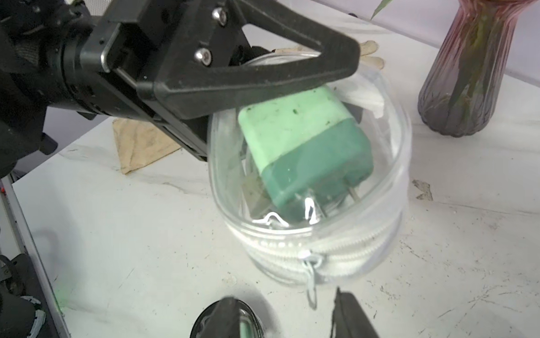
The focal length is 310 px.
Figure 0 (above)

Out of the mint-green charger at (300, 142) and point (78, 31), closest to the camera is the mint-green charger at (300, 142).
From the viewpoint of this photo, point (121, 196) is 50.7 centimetres away.
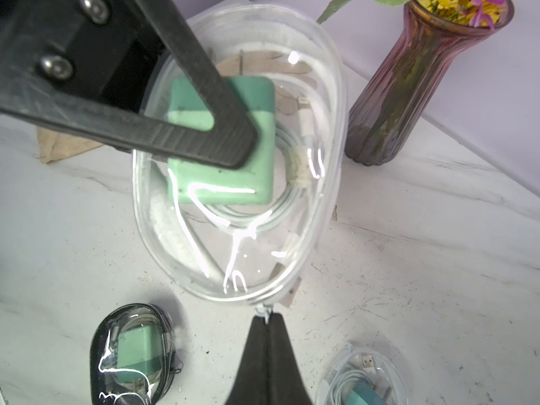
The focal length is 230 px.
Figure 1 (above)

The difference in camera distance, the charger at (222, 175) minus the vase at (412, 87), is -18.7 centimetres.
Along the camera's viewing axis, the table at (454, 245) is 35.0 centimetres out.
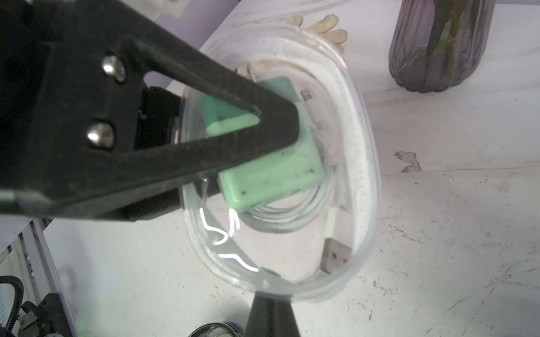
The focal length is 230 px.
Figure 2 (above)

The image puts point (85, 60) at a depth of 6.7 centimetres.
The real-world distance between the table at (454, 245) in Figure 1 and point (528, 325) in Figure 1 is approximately 12.0 centimetres.
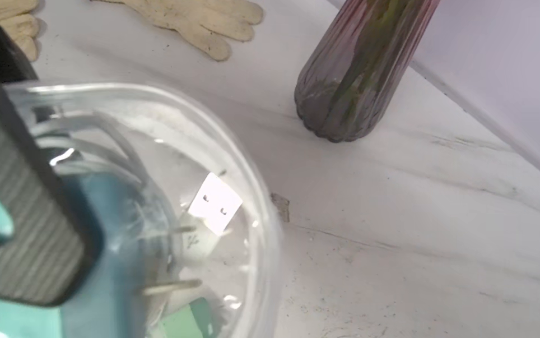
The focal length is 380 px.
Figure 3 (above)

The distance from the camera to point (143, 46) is 46.2 centimetres.
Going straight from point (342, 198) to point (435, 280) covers 12.5 centimetres.
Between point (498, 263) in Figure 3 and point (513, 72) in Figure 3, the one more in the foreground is point (498, 263) in Figure 3.
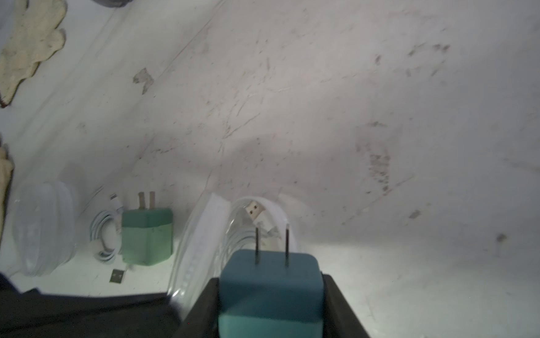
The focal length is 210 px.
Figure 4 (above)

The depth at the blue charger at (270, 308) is 7.6 centimetres.
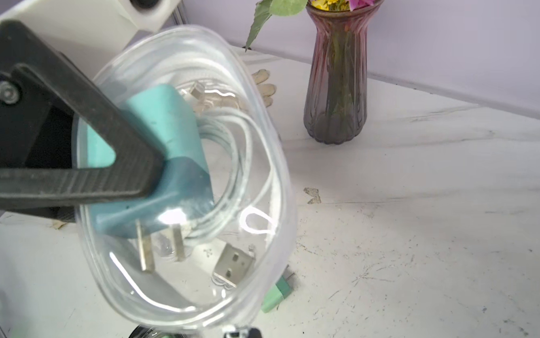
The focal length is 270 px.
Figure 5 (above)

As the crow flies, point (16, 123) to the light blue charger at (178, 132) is 6.1 centimetres.
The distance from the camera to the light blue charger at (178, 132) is 9.5 centimetres.
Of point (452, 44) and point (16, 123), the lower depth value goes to point (16, 123).
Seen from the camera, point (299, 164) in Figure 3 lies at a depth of 43.6 centimetres.
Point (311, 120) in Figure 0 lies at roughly 11.8 centimetres from the camera.
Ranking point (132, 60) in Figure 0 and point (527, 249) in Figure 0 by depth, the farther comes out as point (527, 249) in Figure 0.
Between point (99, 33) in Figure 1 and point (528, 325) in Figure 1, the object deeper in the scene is point (528, 325) in Figure 1.
